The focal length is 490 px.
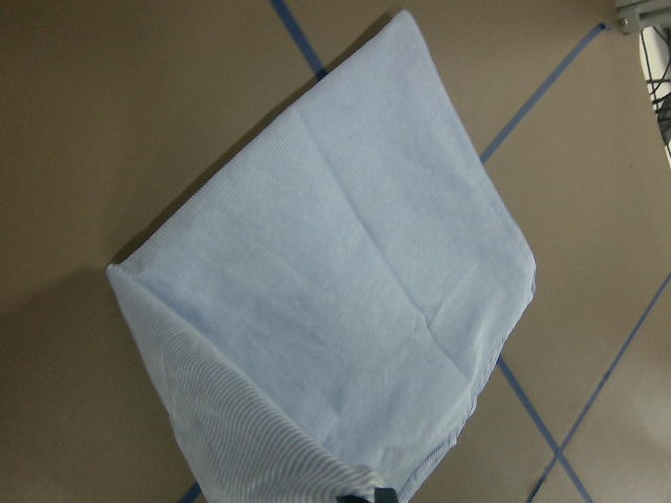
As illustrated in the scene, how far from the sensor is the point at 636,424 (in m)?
0.75

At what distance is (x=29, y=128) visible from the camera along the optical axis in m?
0.28

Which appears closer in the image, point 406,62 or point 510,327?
point 406,62

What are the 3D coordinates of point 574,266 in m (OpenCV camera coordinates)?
(0.291, 0.015, 0.596)

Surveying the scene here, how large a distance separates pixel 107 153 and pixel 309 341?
204mm

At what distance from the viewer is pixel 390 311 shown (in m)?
0.45

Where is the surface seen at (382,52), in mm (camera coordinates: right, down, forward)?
(38, -166, 400)

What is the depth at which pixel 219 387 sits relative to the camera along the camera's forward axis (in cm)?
23.1

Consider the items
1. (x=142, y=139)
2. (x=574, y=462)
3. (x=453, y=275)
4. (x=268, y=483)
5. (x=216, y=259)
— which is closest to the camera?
(x=268, y=483)

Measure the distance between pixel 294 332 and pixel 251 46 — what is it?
0.711 ft

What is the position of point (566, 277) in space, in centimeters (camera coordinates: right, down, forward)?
(27.9, 2.8, 59.0)

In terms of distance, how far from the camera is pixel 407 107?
42.2 centimetres

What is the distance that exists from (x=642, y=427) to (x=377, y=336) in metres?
0.58

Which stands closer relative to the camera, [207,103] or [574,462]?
[207,103]

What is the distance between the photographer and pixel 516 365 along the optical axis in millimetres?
560

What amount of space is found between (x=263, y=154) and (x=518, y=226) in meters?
0.30

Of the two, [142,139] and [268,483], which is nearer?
[268,483]

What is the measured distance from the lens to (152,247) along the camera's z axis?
32.4 cm

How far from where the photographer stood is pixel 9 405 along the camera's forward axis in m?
0.30

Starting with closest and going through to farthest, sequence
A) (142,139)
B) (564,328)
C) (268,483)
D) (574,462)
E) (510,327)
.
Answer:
(268,483) < (142,139) < (510,327) < (564,328) < (574,462)

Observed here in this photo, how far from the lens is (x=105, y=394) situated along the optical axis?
0.33 m

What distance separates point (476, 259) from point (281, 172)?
0.23 meters

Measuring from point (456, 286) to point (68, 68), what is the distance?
368mm
